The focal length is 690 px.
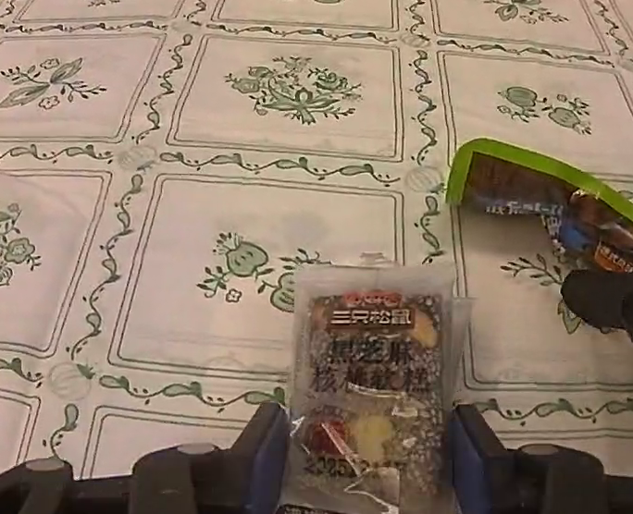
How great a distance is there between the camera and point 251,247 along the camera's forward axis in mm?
216

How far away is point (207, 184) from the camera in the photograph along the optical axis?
0.764 feet

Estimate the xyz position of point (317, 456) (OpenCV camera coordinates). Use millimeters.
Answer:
(0, 43, 144)

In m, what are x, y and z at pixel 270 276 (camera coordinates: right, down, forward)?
(-0.014, 0.006, 0.209)

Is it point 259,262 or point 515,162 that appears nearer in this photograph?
point 515,162

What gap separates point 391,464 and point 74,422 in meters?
0.089

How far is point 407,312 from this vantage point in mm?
162

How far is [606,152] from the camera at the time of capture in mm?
248

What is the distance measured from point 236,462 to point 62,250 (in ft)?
0.433

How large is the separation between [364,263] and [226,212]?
0.160 feet

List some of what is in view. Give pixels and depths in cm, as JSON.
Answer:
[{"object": "dark sesame-nut bar", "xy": [371, 398], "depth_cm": 14.9}, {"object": "flowered tablecloth", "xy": [297, 93], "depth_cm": 26.3}]

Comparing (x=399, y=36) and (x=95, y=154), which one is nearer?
(x=95, y=154)

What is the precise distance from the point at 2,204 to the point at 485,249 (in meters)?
0.165

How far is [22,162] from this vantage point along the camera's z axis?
0.238 metres

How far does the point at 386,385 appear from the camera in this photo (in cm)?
15.1

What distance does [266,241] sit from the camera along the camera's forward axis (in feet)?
0.715

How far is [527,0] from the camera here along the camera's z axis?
0.322 metres

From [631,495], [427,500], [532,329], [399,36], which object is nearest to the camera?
[631,495]
